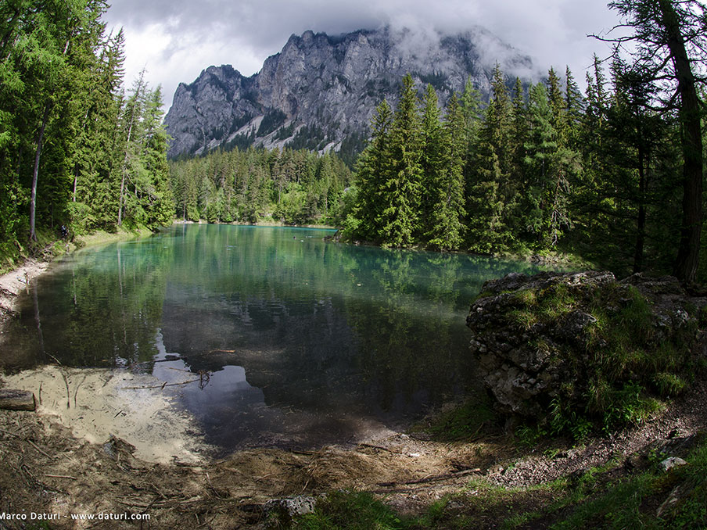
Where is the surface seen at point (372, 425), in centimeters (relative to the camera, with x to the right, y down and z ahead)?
(42, 340, 843)

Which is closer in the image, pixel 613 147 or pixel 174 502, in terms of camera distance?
pixel 174 502

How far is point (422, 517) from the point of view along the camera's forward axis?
4.70 metres

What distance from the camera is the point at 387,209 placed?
5319 cm

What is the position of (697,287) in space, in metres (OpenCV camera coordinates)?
(7.57, 0.49, 8.43)

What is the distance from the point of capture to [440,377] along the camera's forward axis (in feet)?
36.2

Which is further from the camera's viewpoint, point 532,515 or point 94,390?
point 94,390

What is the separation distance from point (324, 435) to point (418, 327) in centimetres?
850

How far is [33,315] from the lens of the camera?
1508 cm

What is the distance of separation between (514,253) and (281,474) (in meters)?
45.3

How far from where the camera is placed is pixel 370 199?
57.3 metres

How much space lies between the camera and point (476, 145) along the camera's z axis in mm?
52284

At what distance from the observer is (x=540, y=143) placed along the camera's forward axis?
45016 millimetres

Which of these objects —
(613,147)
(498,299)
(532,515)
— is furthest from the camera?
(613,147)

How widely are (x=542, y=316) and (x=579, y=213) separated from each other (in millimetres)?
8433

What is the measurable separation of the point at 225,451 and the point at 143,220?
5896 centimetres

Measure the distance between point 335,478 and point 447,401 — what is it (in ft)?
14.4

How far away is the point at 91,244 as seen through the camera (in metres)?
40.7

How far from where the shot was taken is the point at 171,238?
183ft

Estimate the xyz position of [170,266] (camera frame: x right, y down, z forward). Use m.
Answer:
(-13.19, 0.09, 29.43)

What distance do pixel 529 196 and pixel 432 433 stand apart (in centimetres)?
4368

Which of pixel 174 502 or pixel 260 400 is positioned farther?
pixel 260 400

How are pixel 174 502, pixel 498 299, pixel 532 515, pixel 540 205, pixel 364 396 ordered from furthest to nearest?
pixel 540 205
pixel 364 396
pixel 498 299
pixel 174 502
pixel 532 515
